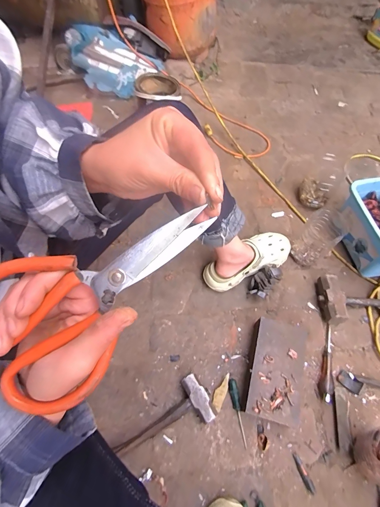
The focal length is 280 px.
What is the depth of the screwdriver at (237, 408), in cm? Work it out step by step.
Edge pixels: (232, 378), (245, 448)
Physical span across the line of sight ≈ 16.7 cm
Apparent span = √((245 - 232)² + (448 - 378)²) = 71 px
Distance = focal length × physical span / apparent span = 280 × 16.7 / 71 = 65.9 cm
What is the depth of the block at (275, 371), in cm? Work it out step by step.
Edge pixels: (283, 322), (270, 421)
Physical span across the line of sight ≈ 24.0 cm
Apparent span = √((283 - 270)² + (421 - 322)²) = 100 px
Distance = focal length × physical span / apparent span = 280 × 24.0 / 100 = 67.2 cm
